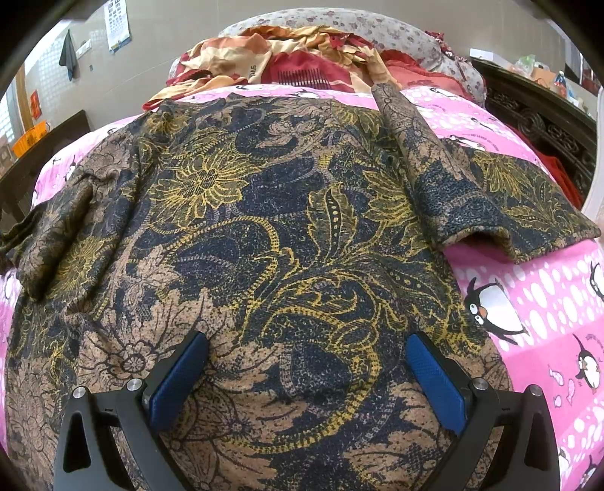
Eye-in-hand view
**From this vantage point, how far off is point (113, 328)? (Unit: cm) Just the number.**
10.9

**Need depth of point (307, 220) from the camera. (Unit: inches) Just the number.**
5.5

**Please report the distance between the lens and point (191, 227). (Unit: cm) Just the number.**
14.7

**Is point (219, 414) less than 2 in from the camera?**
no

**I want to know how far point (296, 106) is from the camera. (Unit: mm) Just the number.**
200

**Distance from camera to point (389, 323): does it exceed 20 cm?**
no

